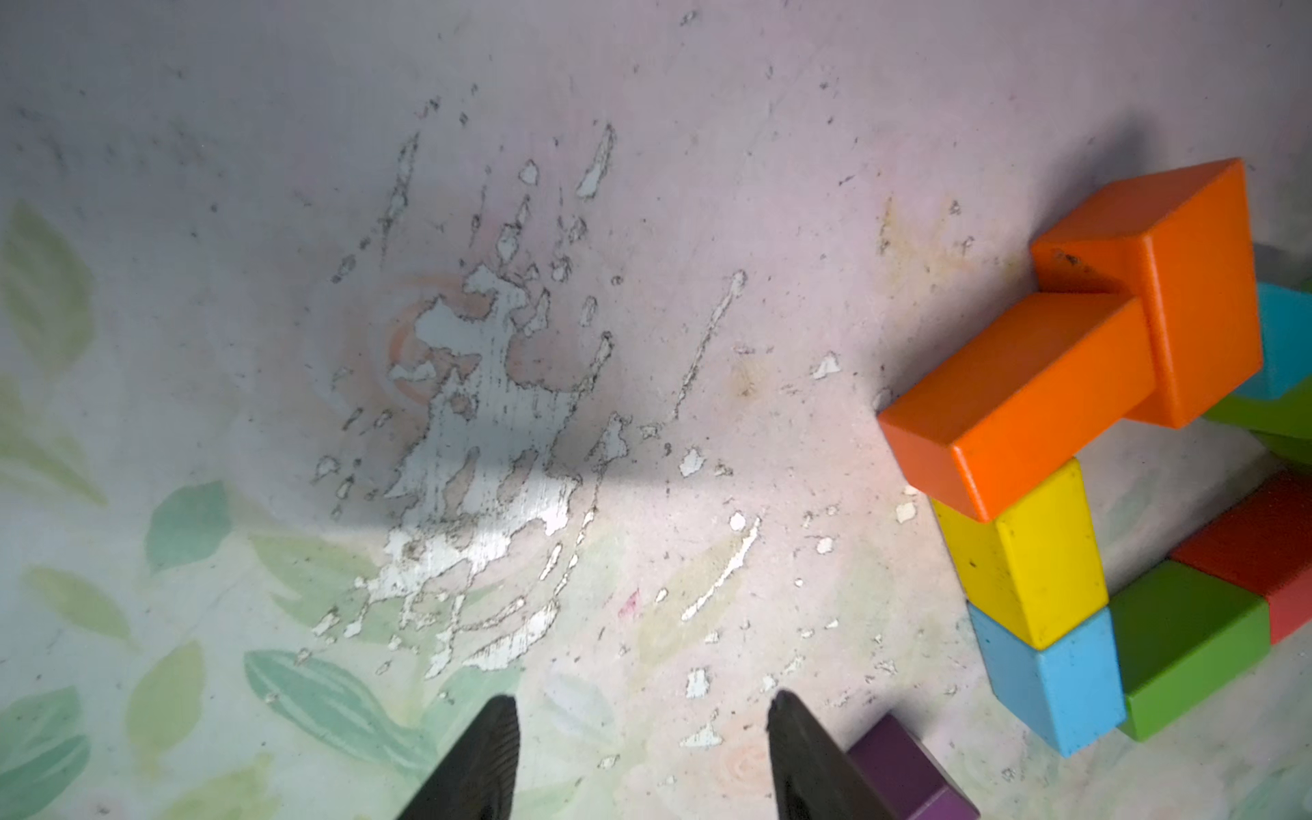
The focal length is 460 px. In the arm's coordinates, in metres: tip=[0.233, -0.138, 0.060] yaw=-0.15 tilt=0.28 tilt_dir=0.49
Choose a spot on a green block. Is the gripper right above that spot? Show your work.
Green block: at (1177, 667)
Going straight down, the gripper lands at: (611, 560)
Error right in the picture ~ 0.206 m
Error up in the picture ~ -0.055 m
Picture right, in the arm's axes = (cos(yaw), sin(yaw)) = (cos(-0.15), sin(-0.15)) = (0.989, -0.149)
Picture up, in the arm's axes = (-sin(yaw), cos(yaw)) = (0.149, 0.989)
Move = error right * picture right + error up * picture up = 0.206 * (0.989, -0.149) + (-0.055) * (0.149, 0.989) = (0.196, -0.085) m
Target = tip + move = (0.233, -0.138) + (0.196, -0.085) = (0.429, -0.223) m
Length of the move = sqrt(0.196**2 + (-0.085)**2) = 0.214 m
Lined up (within 0.02 m)? 0.214 >= 0.02, so no
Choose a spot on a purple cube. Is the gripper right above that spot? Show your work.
Purple cube: at (904, 775)
Going straight down, the gripper lands at: (611, 560)
Error right in the picture ~ 0.102 m
Error up in the picture ~ -0.087 m
Picture right, in the arm's axes = (cos(yaw), sin(yaw)) = (cos(-0.15), sin(-0.15)) = (0.989, -0.149)
Picture up, in the arm's axes = (-sin(yaw), cos(yaw)) = (0.149, 0.989)
Move = error right * picture right + error up * picture up = 0.102 * (0.989, -0.149) + (-0.087) * (0.149, 0.989) = (0.088, -0.101) m
Target = tip + move = (0.233, -0.138) + (0.088, -0.101) = (0.321, -0.239) m
Length of the move = sqrt(0.088**2 + (-0.101)**2) = 0.134 m
Lined up (within 0.02 m)? 0.134 >= 0.02, so no
